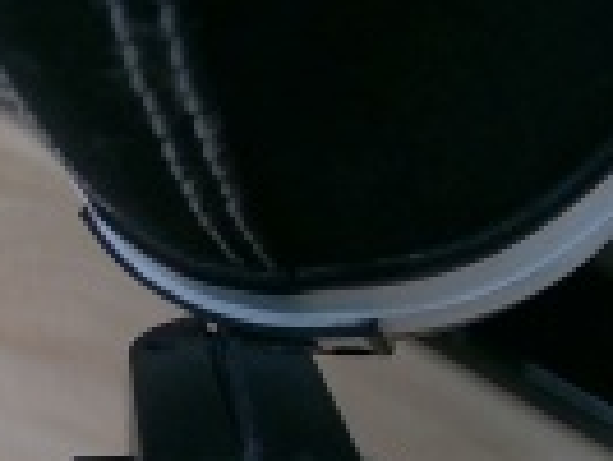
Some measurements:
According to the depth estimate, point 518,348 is 21.9 centimetres from the camera.
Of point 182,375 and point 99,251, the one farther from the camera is point 99,251.
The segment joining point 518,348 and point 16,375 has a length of 10.8 centimetres.
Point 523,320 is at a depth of 22.1 centimetres.
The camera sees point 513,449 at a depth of 21.9 centimetres.
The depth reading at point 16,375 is 21.6 centimetres.
